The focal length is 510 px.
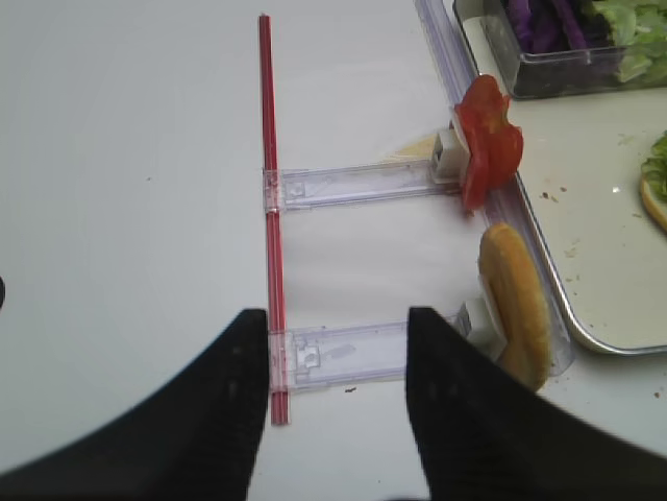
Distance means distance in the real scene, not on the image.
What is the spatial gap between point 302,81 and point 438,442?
42.4 centimetres

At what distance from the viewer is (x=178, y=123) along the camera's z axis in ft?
1.486

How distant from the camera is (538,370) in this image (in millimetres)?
259

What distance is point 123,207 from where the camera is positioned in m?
0.406

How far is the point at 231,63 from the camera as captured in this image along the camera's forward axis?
0.495 meters

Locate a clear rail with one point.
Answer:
[350, 350]

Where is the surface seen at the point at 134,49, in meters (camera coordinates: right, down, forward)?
(-0.198, -0.176, 0.511)

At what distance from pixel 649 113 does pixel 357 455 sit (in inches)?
14.40

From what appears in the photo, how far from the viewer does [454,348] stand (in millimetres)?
95

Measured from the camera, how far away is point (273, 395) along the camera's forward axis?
1.051ft

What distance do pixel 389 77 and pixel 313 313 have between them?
0.796 ft

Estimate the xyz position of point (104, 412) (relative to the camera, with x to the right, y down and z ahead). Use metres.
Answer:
(-0.143, 0.116, 0.320)

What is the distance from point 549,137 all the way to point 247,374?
0.395m

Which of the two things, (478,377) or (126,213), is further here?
(126,213)

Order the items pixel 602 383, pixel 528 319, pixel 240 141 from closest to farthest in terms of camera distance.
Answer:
pixel 528 319 < pixel 602 383 < pixel 240 141

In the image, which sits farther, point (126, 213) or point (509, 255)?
point (126, 213)

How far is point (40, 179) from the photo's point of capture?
1.393 feet

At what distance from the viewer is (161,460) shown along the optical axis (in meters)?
0.060
